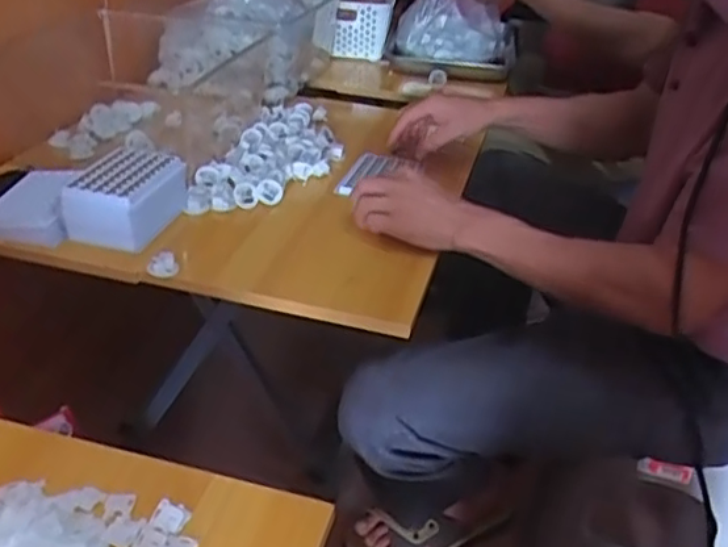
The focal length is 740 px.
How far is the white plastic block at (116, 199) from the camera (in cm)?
86.0
